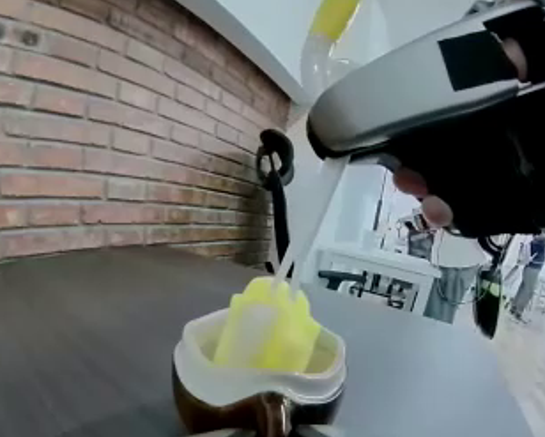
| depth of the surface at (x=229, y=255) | 41.3 in |
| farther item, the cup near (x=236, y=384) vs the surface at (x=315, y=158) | the surface at (x=315, y=158) |
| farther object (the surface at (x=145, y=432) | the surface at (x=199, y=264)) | the surface at (x=199, y=264) |
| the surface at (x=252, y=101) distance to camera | 41.6 in |
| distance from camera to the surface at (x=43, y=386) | 5.1 in |
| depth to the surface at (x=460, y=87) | 3.0 in |
